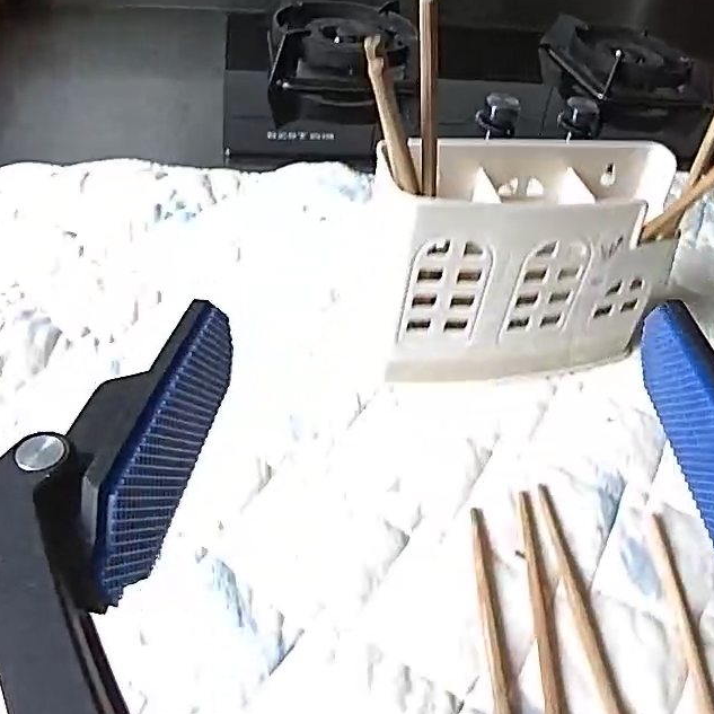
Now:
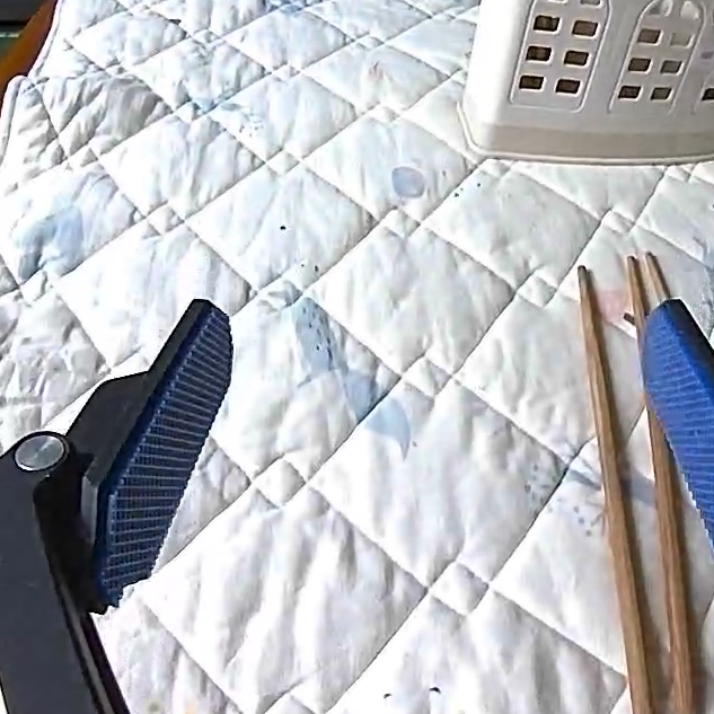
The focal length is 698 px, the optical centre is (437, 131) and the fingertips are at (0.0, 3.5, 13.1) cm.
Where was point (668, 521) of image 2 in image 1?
out of view
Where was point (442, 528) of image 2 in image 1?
out of view
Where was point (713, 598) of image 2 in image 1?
out of view
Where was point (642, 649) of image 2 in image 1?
out of view
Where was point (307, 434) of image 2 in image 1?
[224, 688]
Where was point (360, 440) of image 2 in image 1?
[272, 690]
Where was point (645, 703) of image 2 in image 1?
out of view
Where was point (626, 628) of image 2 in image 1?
out of view
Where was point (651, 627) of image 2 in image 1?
out of view
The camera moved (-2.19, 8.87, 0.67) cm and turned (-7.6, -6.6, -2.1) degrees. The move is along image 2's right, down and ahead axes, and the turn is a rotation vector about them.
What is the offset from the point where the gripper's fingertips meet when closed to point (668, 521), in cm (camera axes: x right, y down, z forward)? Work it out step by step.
Match in image 1: out of view, so can't triangulate
Depth by eye ≈ 23.3 cm
Right of the camera ≈ 9.1 cm
Down from the camera ≈ 15.4 cm
Offset = (right, down, depth) - fingertips = (9.1, 15.4, 23.3) - (0.0, 3.5, 13.1) = (9.1, 11.9, 10.2) cm
Would the fingertips close on that exact spot? no
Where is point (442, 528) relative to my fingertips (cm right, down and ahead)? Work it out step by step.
Match in image 1: out of view, so can't triangulate
Depth by eye ≈ 22.9 cm
Right of the camera ≈ 0.2 cm
Down from the camera ≈ 14.8 cm
Offset = (right, down, depth) - fingertips = (0.2, 14.8, 22.9) - (0.0, 3.5, 13.1) = (0.2, 11.3, 9.8) cm
Would the fingertips close on that exact spot? no
